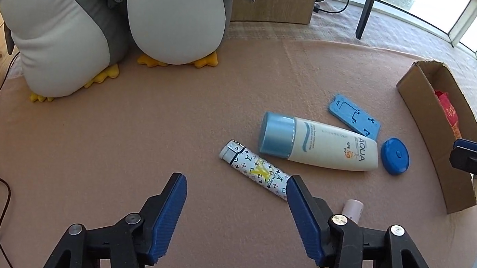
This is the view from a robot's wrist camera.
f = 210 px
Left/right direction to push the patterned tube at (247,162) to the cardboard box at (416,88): right.
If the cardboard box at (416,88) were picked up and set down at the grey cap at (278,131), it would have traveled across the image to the left.
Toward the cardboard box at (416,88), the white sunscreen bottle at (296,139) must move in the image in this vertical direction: up.
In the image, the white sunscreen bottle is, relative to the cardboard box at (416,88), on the left.
